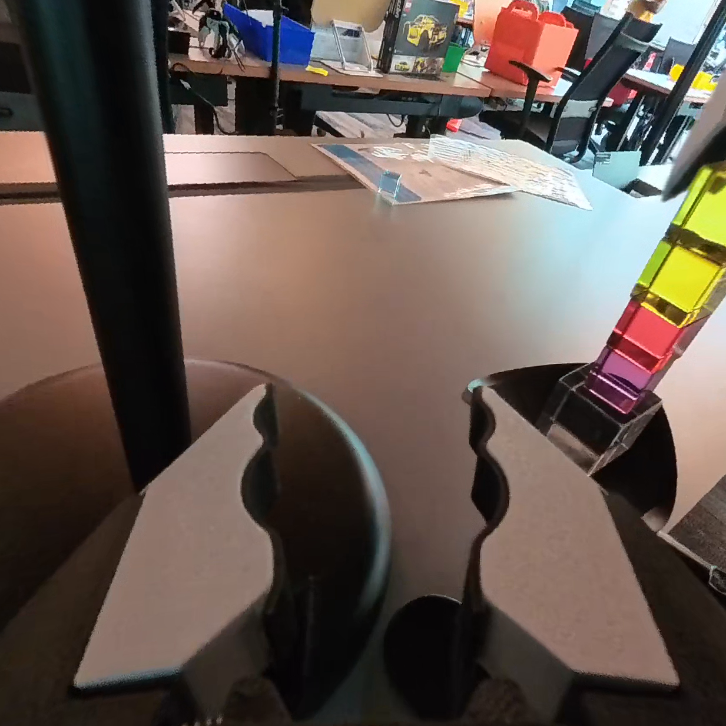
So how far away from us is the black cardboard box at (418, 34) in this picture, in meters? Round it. 2.27 meters
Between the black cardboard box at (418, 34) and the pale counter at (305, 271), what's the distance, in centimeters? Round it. 219 centimeters
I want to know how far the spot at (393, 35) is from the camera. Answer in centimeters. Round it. 219 centimeters
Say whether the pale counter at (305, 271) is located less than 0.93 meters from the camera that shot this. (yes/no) Yes
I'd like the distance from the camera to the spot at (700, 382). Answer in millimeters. 491 millimeters
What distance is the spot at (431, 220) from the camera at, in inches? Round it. 27 inches
